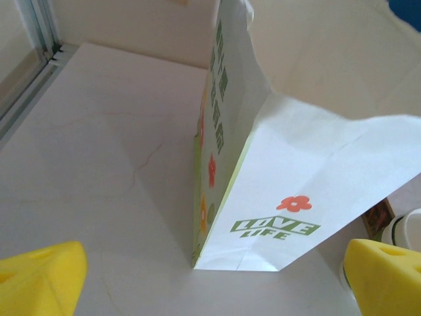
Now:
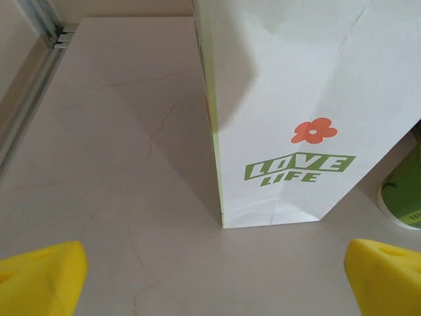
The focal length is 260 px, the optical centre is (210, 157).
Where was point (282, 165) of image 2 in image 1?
[263, 223]
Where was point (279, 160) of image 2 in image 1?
[262, 220]
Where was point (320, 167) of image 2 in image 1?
[292, 229]
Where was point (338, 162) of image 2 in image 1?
[306, 228]
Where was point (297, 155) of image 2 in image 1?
[276, 218]
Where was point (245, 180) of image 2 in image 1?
[231, 231]
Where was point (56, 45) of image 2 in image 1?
[50, 61]
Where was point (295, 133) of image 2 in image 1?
[281, 203]
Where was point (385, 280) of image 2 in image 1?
on the gripper
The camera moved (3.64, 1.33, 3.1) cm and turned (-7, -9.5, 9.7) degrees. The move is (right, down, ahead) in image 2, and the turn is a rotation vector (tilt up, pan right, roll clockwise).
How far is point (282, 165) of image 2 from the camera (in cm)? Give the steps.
Match in image 1: (263, 223)
Lens distortion: small
With the camera's turn undone = (263, 223) rotated by (7, 9.5, -9.7) degrees = (316, 179)
Disparity in x = 316 - 282 = 34 px
Pixels from centre = 316 - 210 = 106 px
Depth = (focal length × move right - pixels from centre × move ahead) / disparity = (260 × 3.64 - 106 × 3.1) / 34 = (946.4 - 328.6) / 34 = 617.8 / 34 = 18.2 cm
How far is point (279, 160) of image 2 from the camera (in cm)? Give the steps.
Match in image 1: (262, 220)
Lens distortion: small
With the camera's turn undone = (262, 220) rotated by (7, 9.5, -9.7) degrees = (315, 176)
Disparity in x = 315 - 279 = 36 px
Pixels from centre = 315 - 210 = 105 px
Depth = (focal length × move right - pixels from centre × move ahead) / disparity = (260 × 3.64 - 105 × 3.1) / 36 = (946.4 - 325.5) / 36 = 620.9 / 36 = 17.2 cm
